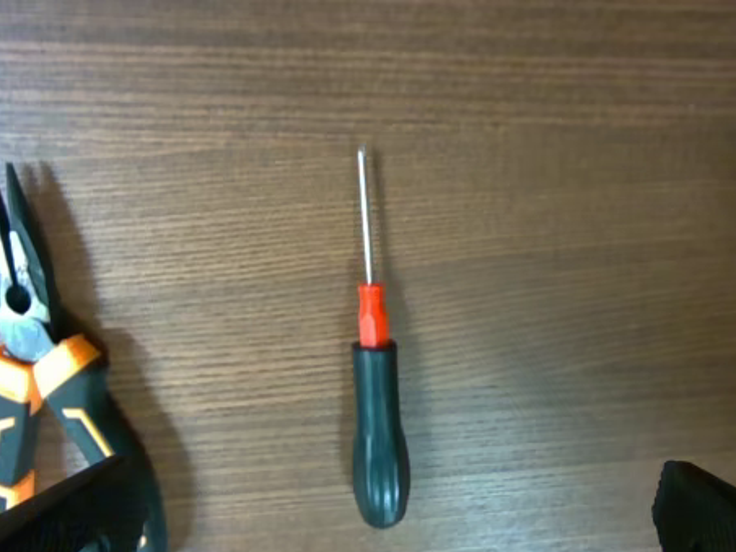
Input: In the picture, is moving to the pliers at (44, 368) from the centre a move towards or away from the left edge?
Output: towards
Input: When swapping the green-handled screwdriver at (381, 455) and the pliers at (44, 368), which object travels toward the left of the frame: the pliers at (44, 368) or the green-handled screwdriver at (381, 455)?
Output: the green-handled screwdriver
